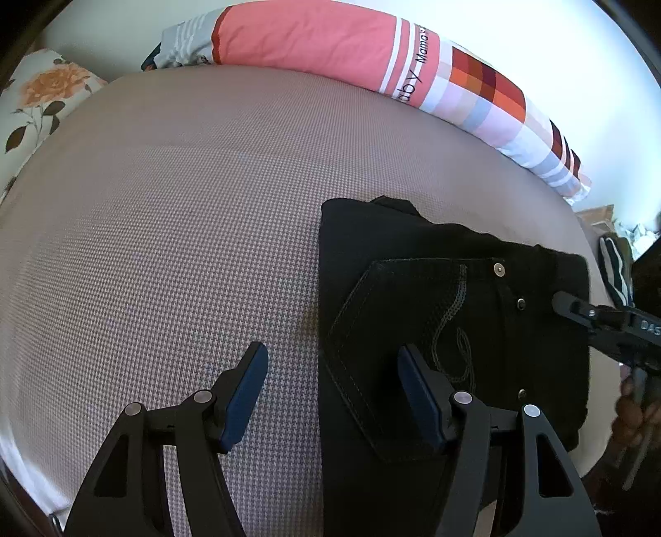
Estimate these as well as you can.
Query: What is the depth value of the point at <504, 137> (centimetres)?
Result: The depth is 33.8 centimeters.
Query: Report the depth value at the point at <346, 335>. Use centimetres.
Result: 11.6 centimeters or so.
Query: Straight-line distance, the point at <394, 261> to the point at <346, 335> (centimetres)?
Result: Looks like 4.7 centimeters.
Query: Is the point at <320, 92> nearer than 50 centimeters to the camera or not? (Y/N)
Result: Y
